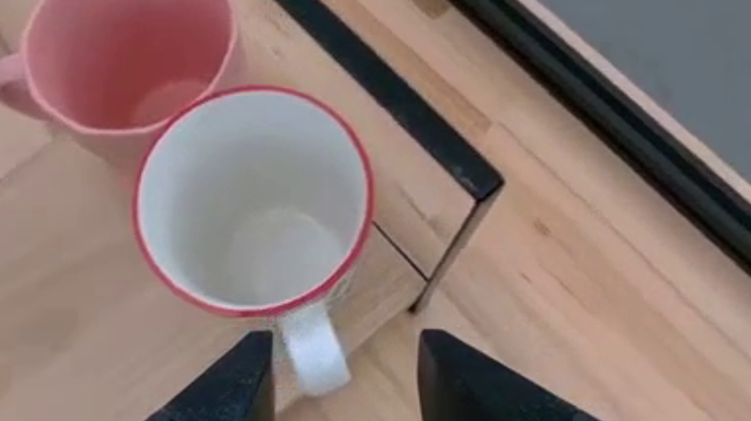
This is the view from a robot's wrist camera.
Left/right direction to push the pink ceramic mug at column 130, row 47 to the patterned white mug at column 251, row 200: right.
The vertical direction in the image that takes the gripper toward the handle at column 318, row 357 is down.
Sliding the patterned white mug at column 251, row 200 over to the handle would move it in the image in this vertical direction: down.
from the camera's view, the handle is, relative to the pink ceramic mug at column 130, row 47, on the right.
The answer for where the patterned white mug at column 251, row 200 is vertically in the image relative to the pink ceramic mug at column 130, row 47 is down.
